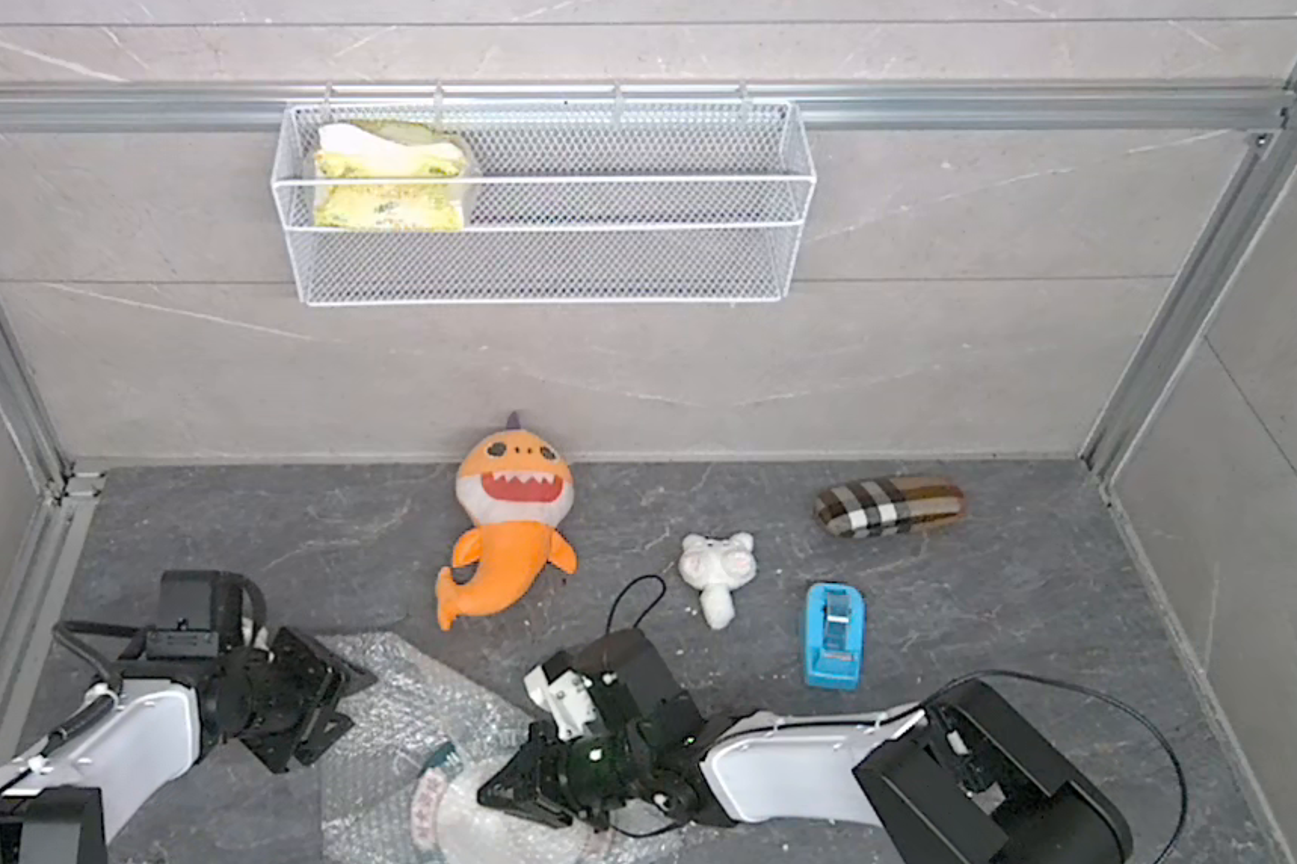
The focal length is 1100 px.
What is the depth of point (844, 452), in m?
1.256
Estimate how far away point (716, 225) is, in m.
0.894
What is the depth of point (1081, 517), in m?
1.192
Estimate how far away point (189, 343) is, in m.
1.141
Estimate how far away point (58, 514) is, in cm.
122.7
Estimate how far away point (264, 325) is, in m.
1.124
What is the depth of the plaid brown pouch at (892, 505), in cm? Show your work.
Real span: about 17.0 cm
Opposite edges: (813, 505), (970, 505)
Span in the image = 970 - 813 = 157 px
Depth = focal length * real span / span in the image = 1100 * 17.0 / 157 = 119.1 cm
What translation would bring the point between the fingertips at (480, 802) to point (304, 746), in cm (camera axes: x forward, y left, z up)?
-9.8, 13.4, 6.5
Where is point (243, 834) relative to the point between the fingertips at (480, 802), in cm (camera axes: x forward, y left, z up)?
-0.1, 20.5, -2.7
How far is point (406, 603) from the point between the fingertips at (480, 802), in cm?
24.0
